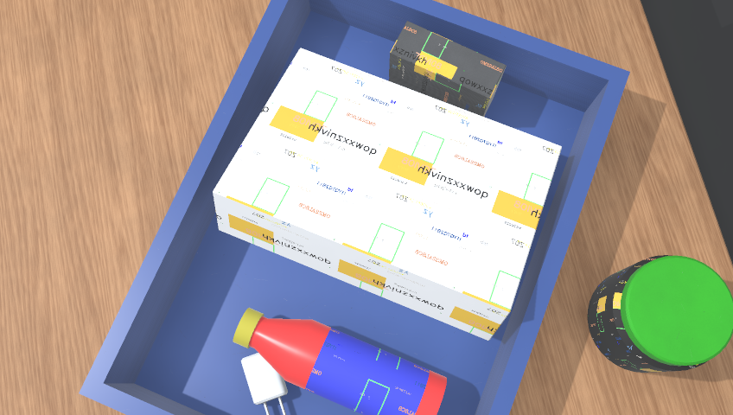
Tell me the distance from the viewpoint to the plug at (264, 380). In cm, please. A rough figure will do.
Answer:
59
Work out how far the box at (390, 192) is from the camera's viewpoint. In cm, please. A rough figure will do.
Answer:
56
What distance is point (209, 133) from the camera at, in cm? A rough figure will do.
Answer:
59
